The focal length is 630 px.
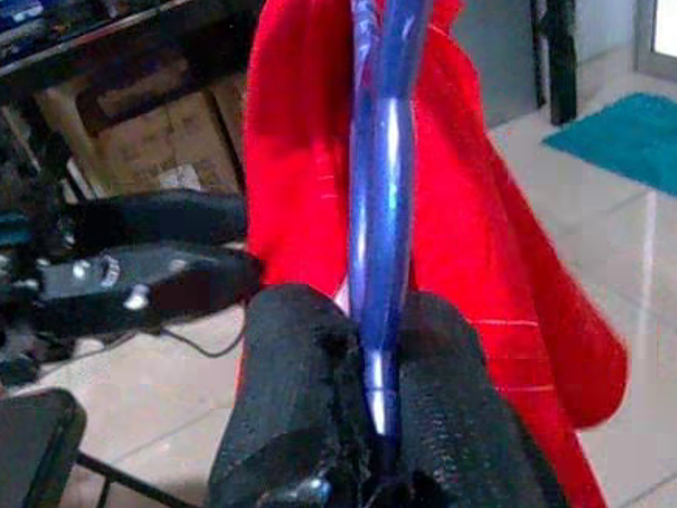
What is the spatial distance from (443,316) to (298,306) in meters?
0.020

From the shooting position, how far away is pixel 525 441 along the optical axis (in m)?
0.068

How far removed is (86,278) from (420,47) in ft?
0.467

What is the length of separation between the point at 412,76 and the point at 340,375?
38 mm

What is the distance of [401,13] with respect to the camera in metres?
0.073

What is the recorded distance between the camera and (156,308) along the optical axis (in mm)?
182

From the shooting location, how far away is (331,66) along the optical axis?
14.3 centimetres

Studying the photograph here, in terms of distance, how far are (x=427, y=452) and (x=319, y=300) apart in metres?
0.027

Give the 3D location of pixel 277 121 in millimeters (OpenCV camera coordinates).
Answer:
(-16, -35, 163)

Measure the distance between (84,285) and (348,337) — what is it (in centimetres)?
13.4

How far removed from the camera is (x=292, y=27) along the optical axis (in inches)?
5.57

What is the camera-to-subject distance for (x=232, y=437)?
0.065 m

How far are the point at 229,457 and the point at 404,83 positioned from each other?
1.93 inches

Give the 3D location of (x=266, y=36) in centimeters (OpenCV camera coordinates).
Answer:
(-1.7, -5.2, 14.9)

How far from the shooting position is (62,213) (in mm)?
226

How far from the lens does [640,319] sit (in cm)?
109.2

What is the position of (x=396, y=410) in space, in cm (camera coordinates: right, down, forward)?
(0.7, 1.8, 7.2)

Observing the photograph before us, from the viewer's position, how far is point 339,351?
0.073 m
